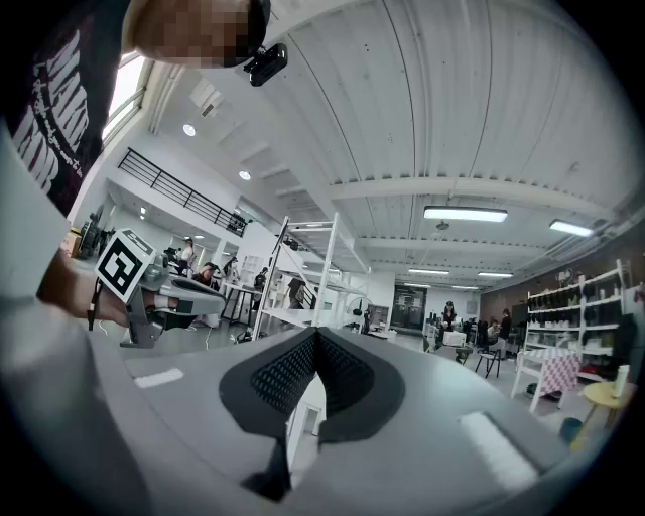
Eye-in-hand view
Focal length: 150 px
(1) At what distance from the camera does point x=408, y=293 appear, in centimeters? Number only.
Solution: 533.2
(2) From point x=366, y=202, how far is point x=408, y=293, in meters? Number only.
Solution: 4.588
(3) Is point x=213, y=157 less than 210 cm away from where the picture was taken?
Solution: no
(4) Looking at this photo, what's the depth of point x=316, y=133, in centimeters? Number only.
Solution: 142.8
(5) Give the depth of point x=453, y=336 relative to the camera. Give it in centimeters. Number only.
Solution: 226.0
